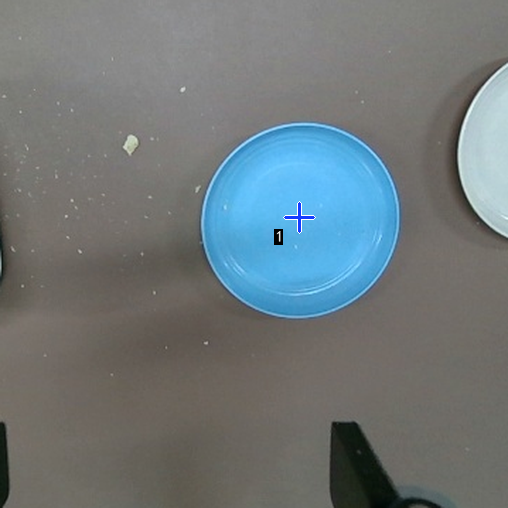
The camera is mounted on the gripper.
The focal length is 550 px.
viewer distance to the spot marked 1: 22.2 in
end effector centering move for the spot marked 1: 4.2 in right, then 1.4 in up
